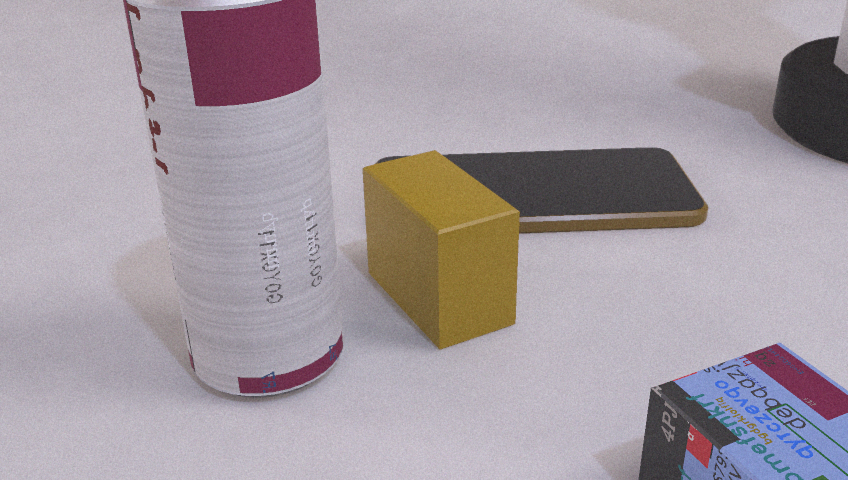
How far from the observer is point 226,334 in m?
0.277

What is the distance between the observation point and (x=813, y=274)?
353 millimetres

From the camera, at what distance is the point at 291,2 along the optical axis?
236 millimetres

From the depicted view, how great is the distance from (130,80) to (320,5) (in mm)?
202

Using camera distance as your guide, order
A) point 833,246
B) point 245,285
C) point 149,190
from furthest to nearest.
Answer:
point 149,190, point 833,246, point 245,285

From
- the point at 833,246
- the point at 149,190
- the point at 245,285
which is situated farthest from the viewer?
the point at 149,190

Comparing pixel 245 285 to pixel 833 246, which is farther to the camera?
pixel 833 246

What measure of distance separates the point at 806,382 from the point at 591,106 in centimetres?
30.4

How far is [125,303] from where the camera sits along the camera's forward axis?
1.129ft

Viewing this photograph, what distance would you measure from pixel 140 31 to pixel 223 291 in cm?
7.9

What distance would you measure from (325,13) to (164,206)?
463mm

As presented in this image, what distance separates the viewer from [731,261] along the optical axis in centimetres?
36.2

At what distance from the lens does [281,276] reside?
26.9cm

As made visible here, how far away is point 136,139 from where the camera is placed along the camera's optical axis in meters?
0.485

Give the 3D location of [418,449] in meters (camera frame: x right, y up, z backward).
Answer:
(-0.002, -0.064, -0.271)

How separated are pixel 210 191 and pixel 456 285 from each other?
0.093 m

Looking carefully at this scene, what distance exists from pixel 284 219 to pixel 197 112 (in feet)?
0.133

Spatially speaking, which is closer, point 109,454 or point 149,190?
point 109,454

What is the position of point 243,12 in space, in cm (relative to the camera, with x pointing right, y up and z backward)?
(-4.6, 5.8, -22.9)

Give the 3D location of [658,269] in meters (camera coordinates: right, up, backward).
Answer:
(0.094, -0.012, -0.358)

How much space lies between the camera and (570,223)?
0.383 meters

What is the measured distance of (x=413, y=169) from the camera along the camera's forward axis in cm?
33.1
